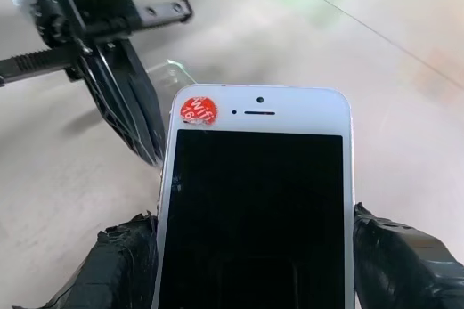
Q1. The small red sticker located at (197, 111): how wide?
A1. 0.4 inches.

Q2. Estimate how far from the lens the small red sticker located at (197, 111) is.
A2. 4.2 inches.

